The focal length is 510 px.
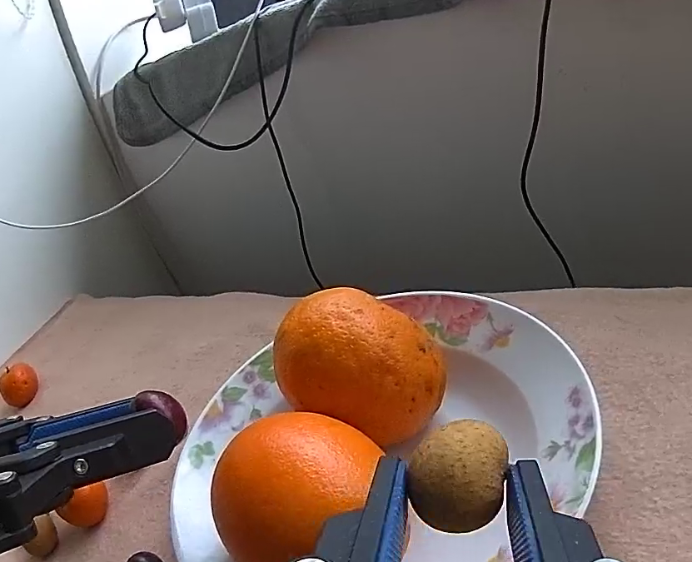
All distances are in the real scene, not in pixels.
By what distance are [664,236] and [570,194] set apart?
84mm

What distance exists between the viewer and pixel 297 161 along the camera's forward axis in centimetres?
46.5

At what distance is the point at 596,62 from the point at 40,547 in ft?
1.548

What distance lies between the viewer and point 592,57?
1.005ft

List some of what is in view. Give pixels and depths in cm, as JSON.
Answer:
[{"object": "brown round fruit", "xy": [459, 474], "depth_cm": 10.5}]

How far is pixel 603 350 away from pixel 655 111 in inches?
7.95

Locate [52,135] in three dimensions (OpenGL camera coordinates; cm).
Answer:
(-35.3, 17.8, -52.0)

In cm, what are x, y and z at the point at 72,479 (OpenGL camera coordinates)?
(-9.0, -5.8, -13.8)

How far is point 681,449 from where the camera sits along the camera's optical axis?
16.2 centimetres

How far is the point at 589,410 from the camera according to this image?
0.531 ft

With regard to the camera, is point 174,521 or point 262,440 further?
point 174,521

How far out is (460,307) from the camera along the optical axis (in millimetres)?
239

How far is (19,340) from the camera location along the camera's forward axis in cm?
48.4

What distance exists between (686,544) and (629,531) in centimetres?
2.2

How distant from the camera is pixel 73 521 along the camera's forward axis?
235 mm

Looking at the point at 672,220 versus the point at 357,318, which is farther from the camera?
the point at 672,220

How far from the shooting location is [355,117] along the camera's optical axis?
415 millimetres
